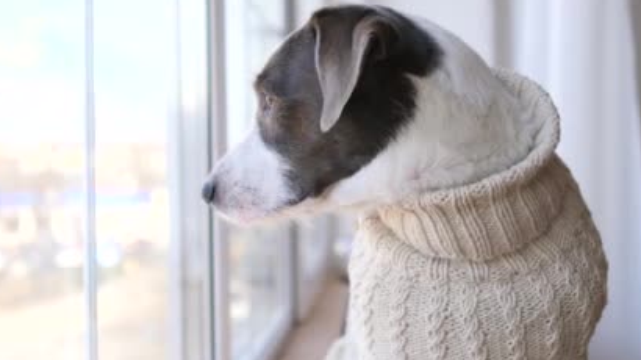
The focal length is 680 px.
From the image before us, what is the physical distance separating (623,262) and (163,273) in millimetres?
1227

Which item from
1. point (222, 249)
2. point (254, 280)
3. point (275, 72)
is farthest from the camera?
point (254, 280)

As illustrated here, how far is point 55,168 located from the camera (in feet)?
2.82

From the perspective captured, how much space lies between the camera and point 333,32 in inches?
27.6

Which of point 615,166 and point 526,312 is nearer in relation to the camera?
point 526,312

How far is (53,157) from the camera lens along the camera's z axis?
2.81 ft

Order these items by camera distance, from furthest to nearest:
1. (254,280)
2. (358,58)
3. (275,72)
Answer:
(254,280) → (275,72) → (358,58)

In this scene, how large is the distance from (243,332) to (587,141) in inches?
37.9

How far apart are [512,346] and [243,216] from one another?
0.33m

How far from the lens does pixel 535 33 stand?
1807mm

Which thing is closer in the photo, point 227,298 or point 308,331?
point 227,298

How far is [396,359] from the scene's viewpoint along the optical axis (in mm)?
728

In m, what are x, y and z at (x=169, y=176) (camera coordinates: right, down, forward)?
(-0.23, -0.01, 1.03)

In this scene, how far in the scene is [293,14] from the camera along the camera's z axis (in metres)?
1.69

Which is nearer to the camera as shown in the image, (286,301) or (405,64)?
(405,64)

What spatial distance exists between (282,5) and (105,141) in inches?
36.6

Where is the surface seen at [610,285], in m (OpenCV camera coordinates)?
(0.75, 0.27, 1.75)

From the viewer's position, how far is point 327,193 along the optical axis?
0.77 meters

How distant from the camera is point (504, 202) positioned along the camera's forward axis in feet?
2.33

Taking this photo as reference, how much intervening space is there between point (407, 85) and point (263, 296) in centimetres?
97

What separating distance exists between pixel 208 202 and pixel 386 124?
0.23 metres

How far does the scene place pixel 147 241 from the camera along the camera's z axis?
0.99 meters

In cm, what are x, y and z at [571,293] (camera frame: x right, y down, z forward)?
(27, 12, 72)
